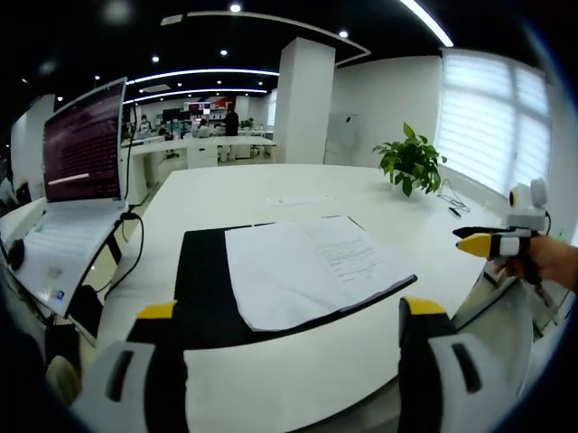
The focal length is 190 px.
The point at (343, 290) lies at roughly 0.315 m from the camera.
Measured in 3D, the distance from the point at (343, 290) to the point at (249, 375) is 0.215 m.
Of the point at (368, 88) and the point at (190, 268), the one sitting further away is the point at (368, 88).
The depth gap between the point at (215, 298) and the farther point at (154, 87) is 3.281 m.
The straight-line distance between the point at (215, 298) and the point at (368, 88) is 3.712 m.
The depth at the point at (249, 375) is 0.174 m.
Seen from the camera, the point at (261, 78) lies at a depth of 5.131 m.
The Euclidean distance from the point at (261, 78) to the point at (154, 87) measures 3.543 m.
